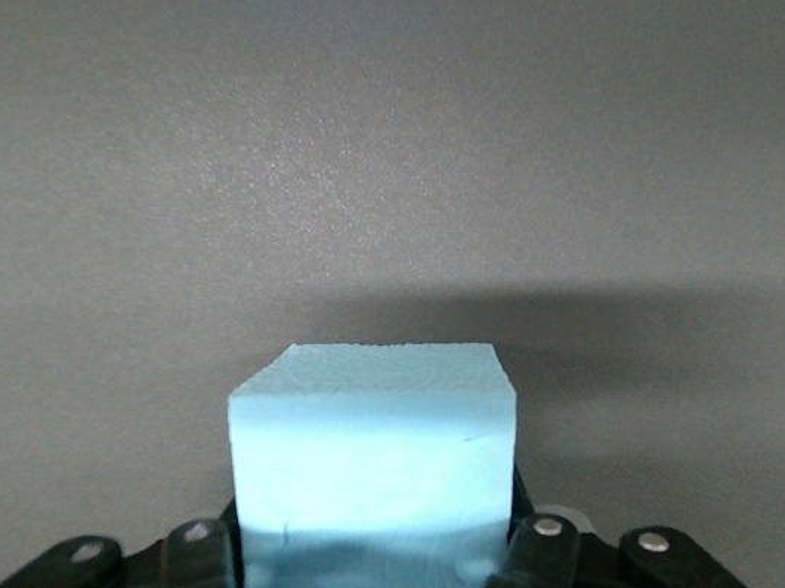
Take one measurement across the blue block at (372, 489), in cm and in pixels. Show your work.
True span ≈ 5.4 cm
Opposite edges: (235, 489), (510, 489)
Span in pixels = 510 - 235 = 275 px
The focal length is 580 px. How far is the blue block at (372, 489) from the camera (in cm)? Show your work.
Distance from the camera = focal length · true span / span in pixels = 580 · 5.4 / 275 = 11.4 cm
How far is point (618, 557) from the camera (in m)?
0.111
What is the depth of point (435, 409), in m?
0.111
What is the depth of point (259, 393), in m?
0.112
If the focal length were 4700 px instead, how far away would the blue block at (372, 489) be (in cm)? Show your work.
Distance from the camera = focal length · true span / span in pixels = 4700 · 5.4 / 275 = 92.3 cm
